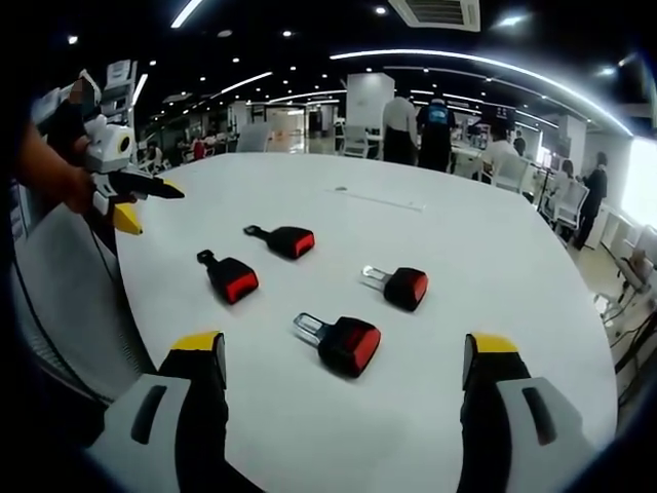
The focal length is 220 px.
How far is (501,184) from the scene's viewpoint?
190.6cm

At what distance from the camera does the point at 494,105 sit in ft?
13.07

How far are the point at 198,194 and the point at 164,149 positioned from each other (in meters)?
6.04

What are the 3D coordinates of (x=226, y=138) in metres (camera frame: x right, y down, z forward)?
(-2.730, -2.602, 4.493)

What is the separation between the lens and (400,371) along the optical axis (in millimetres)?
180

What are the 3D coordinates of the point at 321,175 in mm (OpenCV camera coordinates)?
(-56, -278, 872)

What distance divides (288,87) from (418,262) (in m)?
7.50

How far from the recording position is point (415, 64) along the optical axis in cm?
389.1

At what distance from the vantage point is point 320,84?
5453 mm

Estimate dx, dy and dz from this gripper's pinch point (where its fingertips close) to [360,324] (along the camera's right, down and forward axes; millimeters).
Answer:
(20, 17, 71)

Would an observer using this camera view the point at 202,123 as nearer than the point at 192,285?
No

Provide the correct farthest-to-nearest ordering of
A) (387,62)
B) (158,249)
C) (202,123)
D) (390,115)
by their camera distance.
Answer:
1. (202,123)
2. (387,62)
3. (390,115)
4. (158,249)

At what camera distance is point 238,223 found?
47.1cm

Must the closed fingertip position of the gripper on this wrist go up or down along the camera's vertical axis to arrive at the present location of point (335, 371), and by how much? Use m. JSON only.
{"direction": "down", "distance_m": 0.063}

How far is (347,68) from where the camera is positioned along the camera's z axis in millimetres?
4643

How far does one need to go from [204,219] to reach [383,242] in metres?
0.45

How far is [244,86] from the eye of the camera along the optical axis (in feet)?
16.88

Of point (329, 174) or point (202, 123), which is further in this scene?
point (202, 123)

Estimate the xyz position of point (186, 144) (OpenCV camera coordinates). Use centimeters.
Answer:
(-425.8, -279.1, 465.3)

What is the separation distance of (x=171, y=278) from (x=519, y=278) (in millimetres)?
617

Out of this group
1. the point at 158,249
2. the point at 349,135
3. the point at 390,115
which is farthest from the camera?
the point at 349,135

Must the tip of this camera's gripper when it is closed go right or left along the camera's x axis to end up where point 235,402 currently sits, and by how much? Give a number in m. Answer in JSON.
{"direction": "left", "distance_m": 0.096}

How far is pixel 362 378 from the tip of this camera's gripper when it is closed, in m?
0.09

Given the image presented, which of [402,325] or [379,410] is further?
[402,325]

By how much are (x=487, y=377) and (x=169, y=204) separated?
90.3cm

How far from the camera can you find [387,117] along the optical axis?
238.5 centimetres

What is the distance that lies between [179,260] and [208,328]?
0.651ft
